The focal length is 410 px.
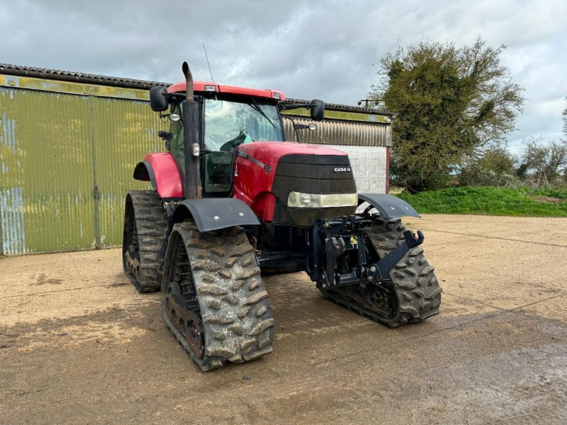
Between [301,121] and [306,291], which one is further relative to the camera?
[301,121]

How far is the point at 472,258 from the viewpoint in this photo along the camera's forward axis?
764 cm

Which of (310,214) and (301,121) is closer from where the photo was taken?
(310,214)

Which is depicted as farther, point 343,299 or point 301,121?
point 301,121

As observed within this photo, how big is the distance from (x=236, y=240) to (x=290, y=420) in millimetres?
1355

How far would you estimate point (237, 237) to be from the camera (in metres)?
3.29

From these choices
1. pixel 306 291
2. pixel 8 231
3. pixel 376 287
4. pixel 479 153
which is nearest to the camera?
pixel 376 287

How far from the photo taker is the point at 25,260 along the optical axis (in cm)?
761

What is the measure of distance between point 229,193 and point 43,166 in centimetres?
564

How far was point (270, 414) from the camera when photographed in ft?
8.46

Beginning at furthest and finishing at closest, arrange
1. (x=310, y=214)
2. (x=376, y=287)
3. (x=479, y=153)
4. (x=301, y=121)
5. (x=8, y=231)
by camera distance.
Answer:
(x=479, y=153) > (x=301, y=121) > (x=8, y=231) > (x=376, y=287) > (x=310, y=214)

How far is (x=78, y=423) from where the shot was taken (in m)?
2.47

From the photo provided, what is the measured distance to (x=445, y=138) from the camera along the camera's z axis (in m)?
21.1

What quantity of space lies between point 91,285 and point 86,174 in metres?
3.58

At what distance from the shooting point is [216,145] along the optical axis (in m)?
4.37

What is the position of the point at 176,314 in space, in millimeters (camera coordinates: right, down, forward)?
(-963, 918, 3707)

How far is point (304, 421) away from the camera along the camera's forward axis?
2510mm

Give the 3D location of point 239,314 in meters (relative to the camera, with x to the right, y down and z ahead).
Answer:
(-0.31, 0.74, 2.98)

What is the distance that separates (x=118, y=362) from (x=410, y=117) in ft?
67.2

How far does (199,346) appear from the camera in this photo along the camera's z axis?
10.4ft

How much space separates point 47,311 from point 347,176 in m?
3.63

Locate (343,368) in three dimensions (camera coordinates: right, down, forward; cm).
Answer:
(47, 121, 320)

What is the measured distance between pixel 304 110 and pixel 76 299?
25.5 feet
